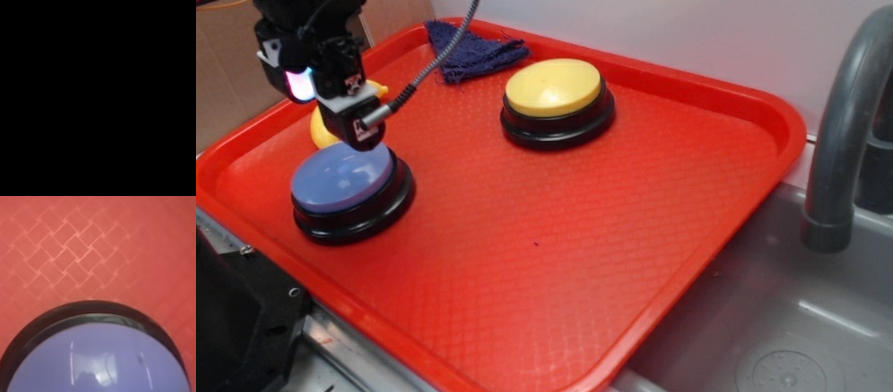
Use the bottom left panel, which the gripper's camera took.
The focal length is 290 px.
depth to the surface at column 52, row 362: 0.10 m
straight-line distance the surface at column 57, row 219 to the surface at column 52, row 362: 0.07 m
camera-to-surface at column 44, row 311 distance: 0.14 m
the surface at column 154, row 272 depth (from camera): 0.14 m
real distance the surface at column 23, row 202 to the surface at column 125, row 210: 0.05 m
